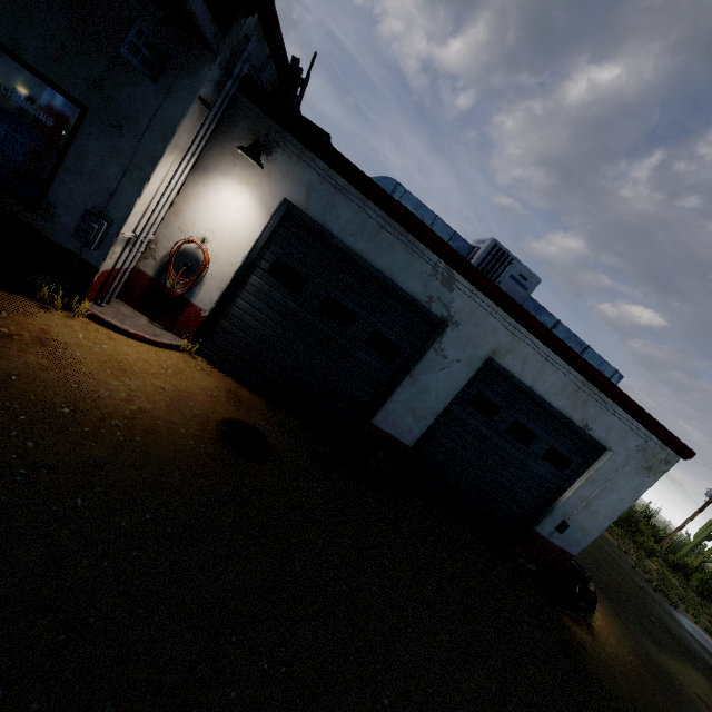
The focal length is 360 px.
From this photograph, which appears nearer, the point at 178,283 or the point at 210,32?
the point at 210,32

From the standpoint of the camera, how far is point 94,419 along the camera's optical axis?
3.90 metres

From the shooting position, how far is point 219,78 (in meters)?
4.79

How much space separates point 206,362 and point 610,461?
27.9 ft

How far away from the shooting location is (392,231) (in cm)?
604

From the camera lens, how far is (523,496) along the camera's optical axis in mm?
7910

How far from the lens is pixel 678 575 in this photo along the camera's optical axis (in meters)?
26.8

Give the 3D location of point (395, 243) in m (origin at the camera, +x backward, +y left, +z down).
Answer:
(-6.09, -0.68, -1.93)

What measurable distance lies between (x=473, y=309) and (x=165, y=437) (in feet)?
17.4

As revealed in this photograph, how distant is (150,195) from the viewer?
5074 mm

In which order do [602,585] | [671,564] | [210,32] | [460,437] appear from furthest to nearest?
1. [671,564]
2. [602,585]
3. [460,437]
4. [210,32]

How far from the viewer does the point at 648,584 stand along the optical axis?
18328 mm

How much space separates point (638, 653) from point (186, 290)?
13.5m

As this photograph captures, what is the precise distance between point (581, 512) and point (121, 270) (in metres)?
10.1

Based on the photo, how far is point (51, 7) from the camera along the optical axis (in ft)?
14.0

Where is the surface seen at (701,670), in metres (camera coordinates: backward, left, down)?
(-11.73, -11.39, 10.36)

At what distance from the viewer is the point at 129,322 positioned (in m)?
5.70

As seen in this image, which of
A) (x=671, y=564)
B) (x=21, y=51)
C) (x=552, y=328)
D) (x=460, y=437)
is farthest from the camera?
(x=671, y=564)

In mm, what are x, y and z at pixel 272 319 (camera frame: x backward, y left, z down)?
(-6508, 1535, -661)

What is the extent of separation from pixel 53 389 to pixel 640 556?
3372 centimetres

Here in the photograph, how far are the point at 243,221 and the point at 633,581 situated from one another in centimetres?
2165

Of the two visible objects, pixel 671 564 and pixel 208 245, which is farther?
pixel 671 564

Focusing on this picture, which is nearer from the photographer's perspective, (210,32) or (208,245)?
(210,32)
